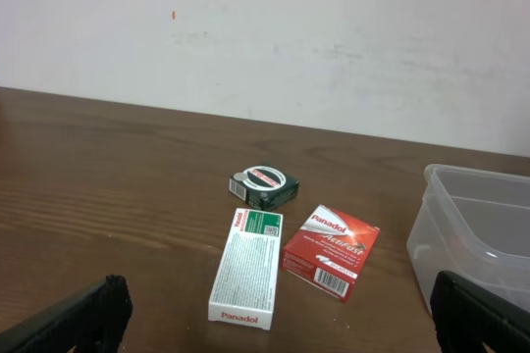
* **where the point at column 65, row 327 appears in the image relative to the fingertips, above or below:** below
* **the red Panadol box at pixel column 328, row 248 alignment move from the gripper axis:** 5.2 cm right and 12.0 cm down
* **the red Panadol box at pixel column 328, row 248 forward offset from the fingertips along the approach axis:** 17.0 cm
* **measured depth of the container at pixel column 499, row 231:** 35.3 cm
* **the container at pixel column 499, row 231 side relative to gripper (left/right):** right
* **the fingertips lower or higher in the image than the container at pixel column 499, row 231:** lower
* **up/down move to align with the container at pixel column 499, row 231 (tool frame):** 13.8 cm down
